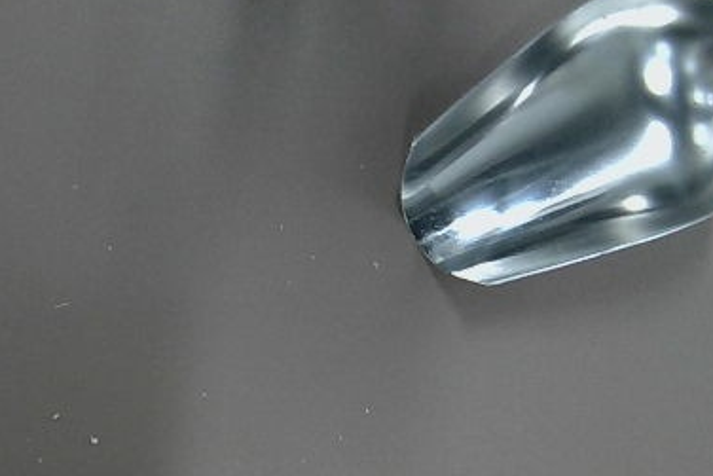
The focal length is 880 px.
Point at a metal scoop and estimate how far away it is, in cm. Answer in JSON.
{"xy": [630, 122], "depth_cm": 35.6}
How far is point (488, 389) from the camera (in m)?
0.38
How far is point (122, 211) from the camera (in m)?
0.38
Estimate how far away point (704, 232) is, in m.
0.38
